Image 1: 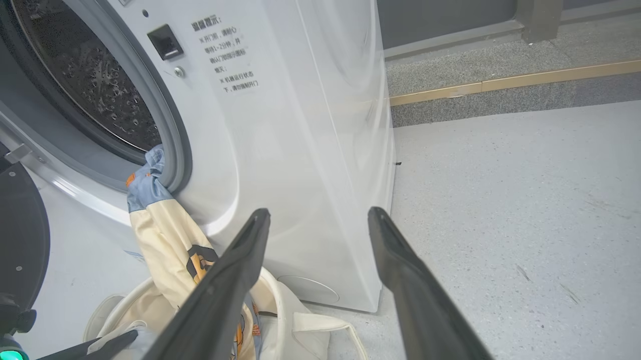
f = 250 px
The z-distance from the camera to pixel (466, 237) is 19.7 in.
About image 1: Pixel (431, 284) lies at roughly 2.7 in from the camera.
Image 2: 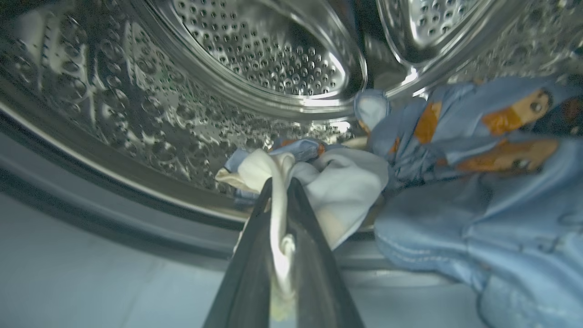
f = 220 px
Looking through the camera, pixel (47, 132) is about 4.4 in away.
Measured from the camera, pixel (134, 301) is 4.3 in away.
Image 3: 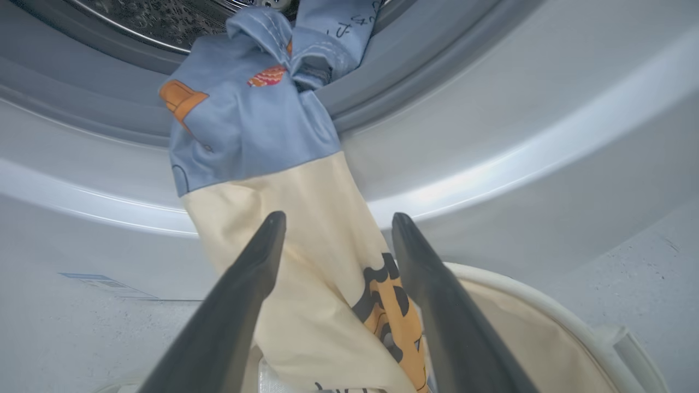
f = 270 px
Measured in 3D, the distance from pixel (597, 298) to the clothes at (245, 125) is 20.9 in.
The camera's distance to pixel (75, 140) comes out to 6.0 in.
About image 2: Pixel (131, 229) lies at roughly 4.9 in from the camera.
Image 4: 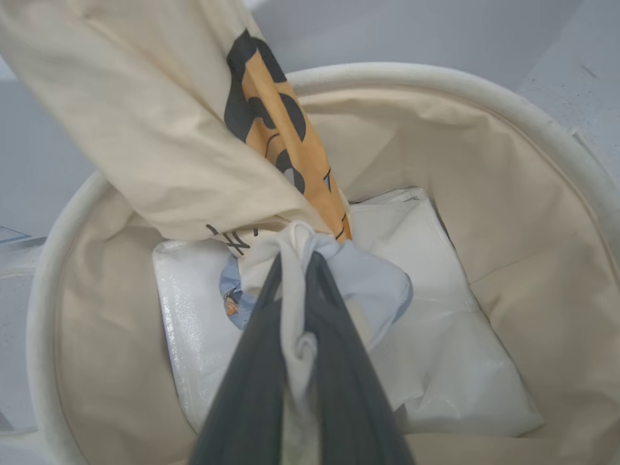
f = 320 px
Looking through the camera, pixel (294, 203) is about 7.2 in away.
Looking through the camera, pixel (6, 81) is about 6.6 in away.
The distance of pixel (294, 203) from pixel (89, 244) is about 4.9 in.
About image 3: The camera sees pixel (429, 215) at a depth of 7.1 in.
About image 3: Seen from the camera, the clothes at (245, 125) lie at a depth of 4.9 in.
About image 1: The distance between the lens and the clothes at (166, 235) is 13.5 in.
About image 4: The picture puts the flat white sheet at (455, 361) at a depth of 9.5 in.
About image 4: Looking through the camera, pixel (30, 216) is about 12.5 in away.
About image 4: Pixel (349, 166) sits 10.0 in from the camera.
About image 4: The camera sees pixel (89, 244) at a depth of 7.3 in.
